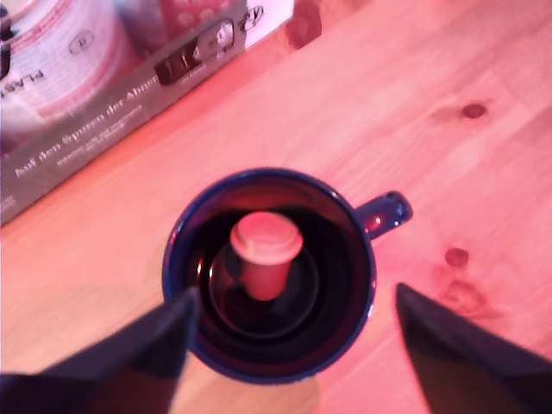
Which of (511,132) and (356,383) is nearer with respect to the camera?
(356,383)

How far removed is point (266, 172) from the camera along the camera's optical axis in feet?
0.517

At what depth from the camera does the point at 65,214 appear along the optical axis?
9.50 inches

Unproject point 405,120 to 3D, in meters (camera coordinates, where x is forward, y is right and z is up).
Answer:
(0.273, 0.091, 0.060)

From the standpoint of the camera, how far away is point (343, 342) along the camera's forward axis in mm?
147

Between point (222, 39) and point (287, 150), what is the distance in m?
0.079

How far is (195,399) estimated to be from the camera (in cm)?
22.4

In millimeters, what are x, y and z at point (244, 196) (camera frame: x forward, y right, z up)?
(175, -14, 5)

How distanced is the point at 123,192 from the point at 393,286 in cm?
17.9

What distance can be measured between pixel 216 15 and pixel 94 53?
72 mm

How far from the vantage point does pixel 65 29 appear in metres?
0.160

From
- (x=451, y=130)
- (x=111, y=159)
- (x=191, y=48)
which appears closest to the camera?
(x=191, y=48)

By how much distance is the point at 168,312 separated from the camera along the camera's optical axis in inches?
4.35

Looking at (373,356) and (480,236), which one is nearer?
(373,356)

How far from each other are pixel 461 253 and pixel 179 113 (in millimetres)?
205

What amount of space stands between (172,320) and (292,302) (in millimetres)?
126

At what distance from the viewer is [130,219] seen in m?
0.244

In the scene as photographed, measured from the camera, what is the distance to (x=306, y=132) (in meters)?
0.266

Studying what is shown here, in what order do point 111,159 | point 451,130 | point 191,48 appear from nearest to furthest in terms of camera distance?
1. point 191,48
2. point 111,159
3. point 451,130

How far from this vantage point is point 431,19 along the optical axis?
0.294 meters

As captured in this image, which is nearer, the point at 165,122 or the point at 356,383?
the point at 356,383

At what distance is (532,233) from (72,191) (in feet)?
0.977

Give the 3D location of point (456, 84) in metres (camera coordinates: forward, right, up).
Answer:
(0.282, 0.130, 0.088)
